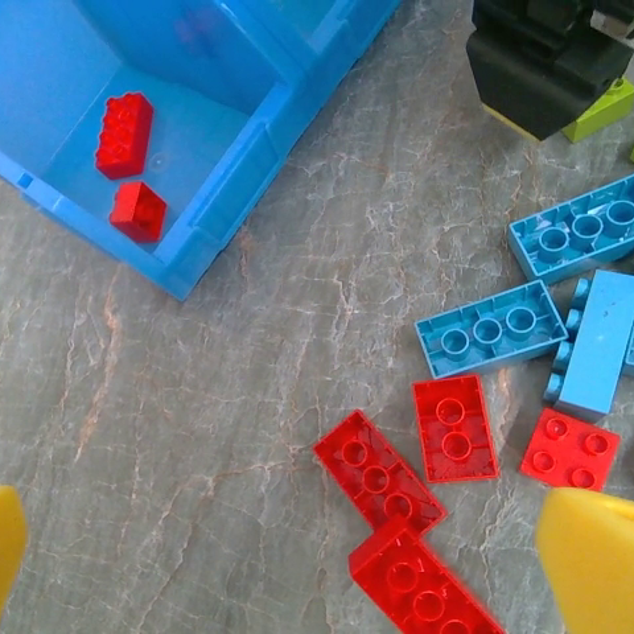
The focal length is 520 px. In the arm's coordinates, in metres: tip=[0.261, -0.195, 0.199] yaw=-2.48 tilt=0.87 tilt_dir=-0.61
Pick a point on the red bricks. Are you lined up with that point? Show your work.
Red bricks: at (378, 469)
Where the gripper would land, going straight down: (402, 515)
Gap right in the image ≈ -0.012 m
Gap up in the image ≈ 0.022 m
Image right, in the arm's axes = (cos(yaw), sin(yaw)) = (cos(-2.48), sin(-2.48)) = (-0.789, -0.614)
Image up, in the arm's axes = (-sin(yaw), cos(yaw)) = (0.614, -0.789)
Move = gap right × image right + gap up × image up = -0.012 × (-0.789, -0.614) + 0.022 × (0.614, -0.789) = (0.023, -0.010) m
New position = tip + move = (0.261, -0.195) + (0.023, -0.010) = (0.284, -0.205) m
Length of the move = √(0.023² + (-0.010)²) = 0.025 m
Lined up (within 0.02 m)? 0.025 ≥ 0.02, so no
